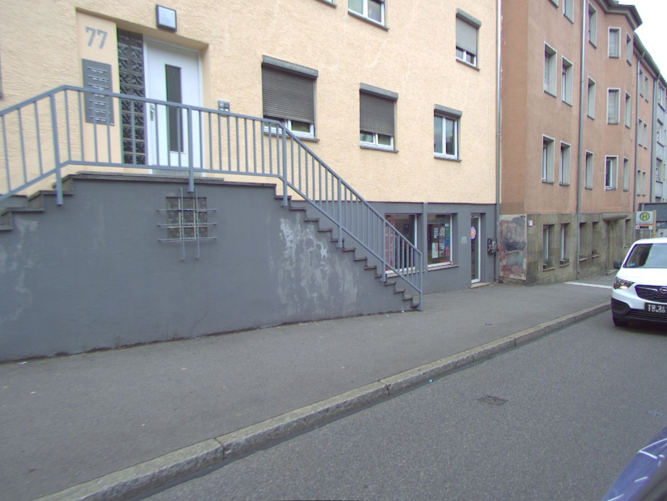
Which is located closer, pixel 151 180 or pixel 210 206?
pixel 151 180

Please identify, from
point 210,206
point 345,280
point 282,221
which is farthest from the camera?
point 345,280

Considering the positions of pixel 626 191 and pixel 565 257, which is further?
pixel 626 191

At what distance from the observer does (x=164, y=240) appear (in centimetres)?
527

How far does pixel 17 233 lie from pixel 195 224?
1.95m

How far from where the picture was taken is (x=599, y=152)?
63.2ft

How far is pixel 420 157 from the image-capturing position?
10.9 meters

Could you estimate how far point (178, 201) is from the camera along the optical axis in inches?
211

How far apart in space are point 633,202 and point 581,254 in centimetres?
711

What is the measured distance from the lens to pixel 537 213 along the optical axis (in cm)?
1388

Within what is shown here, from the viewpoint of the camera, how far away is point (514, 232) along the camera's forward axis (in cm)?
1372

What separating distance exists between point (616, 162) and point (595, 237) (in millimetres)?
3650

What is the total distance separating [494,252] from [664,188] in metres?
26.3

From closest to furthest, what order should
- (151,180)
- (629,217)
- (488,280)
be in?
(151,180), (488,280), (629,217)

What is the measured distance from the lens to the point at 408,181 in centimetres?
1057

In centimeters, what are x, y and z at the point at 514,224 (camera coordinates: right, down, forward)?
(590, -82, 1372)

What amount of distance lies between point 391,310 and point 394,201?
3.04 m

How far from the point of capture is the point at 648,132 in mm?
28385

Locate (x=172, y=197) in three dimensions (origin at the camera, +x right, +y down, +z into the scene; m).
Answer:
(-2.10, -0.67, 5.32)

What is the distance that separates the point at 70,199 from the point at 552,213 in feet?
48.6

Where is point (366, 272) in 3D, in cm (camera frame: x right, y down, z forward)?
(61, 41, 781)

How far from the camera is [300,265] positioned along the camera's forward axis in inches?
267

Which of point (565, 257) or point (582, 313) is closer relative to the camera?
point (582, 313)
